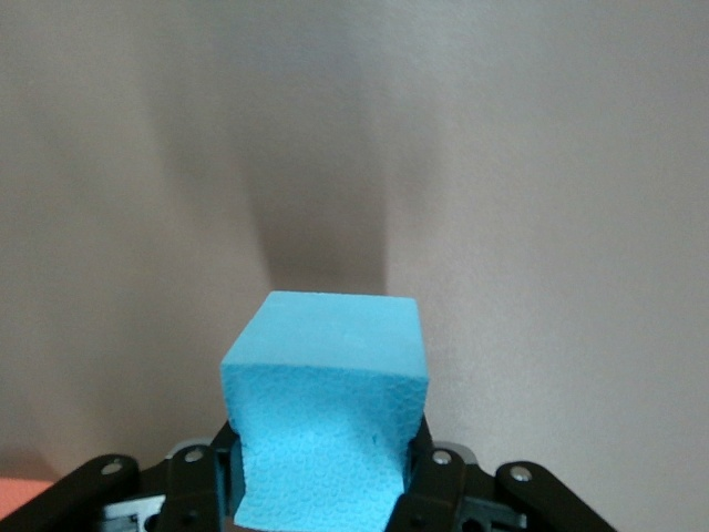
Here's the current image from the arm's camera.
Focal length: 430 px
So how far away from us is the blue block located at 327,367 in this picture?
11.7 cm
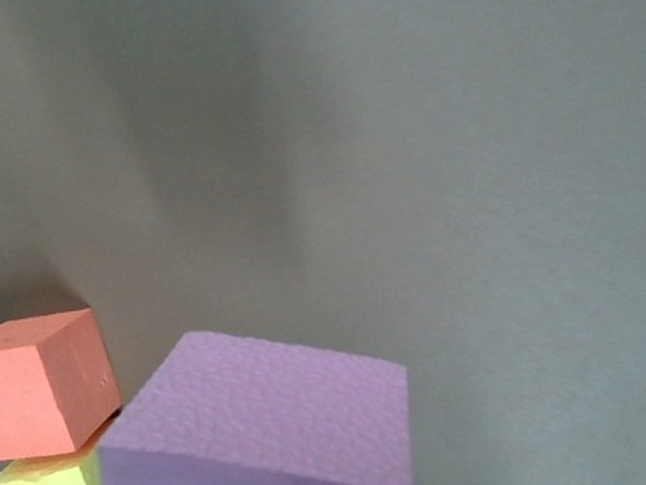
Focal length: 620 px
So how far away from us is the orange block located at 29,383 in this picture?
30.3 cm
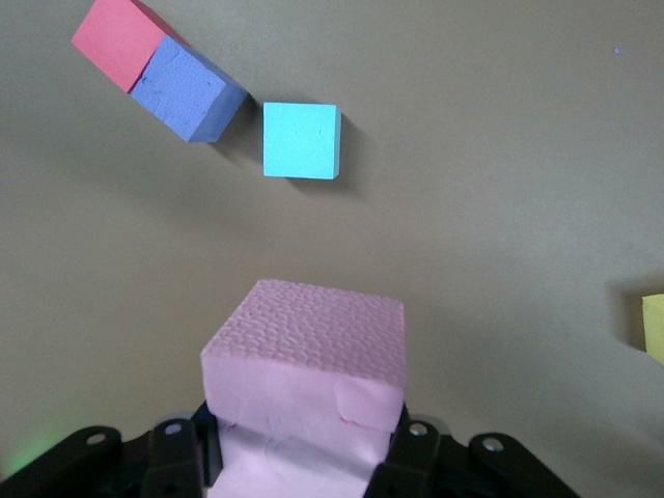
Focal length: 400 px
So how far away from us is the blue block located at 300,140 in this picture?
32.9 cm
